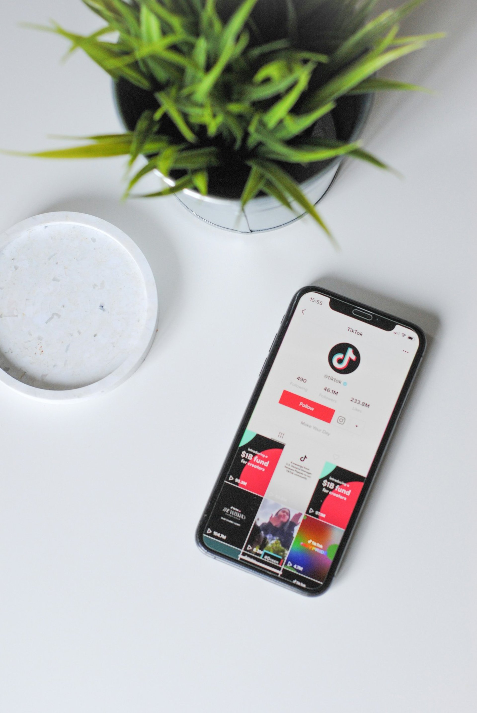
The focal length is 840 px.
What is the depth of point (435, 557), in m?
0.41
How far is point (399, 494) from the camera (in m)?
0.41
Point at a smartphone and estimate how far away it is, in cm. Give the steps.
Position in the image: (311, 441)
Endpoints: (256, 573), (365, 306)
Size in the image = sqrt((365 - 256)^2 + (573 - 306)^2) = 288 px
True size ≈ 14.2 cm
Distance from the camera = focal length * true size / size in the image = 840 * 14.2 / 288 = 41.4 cm
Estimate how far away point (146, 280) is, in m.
0.41
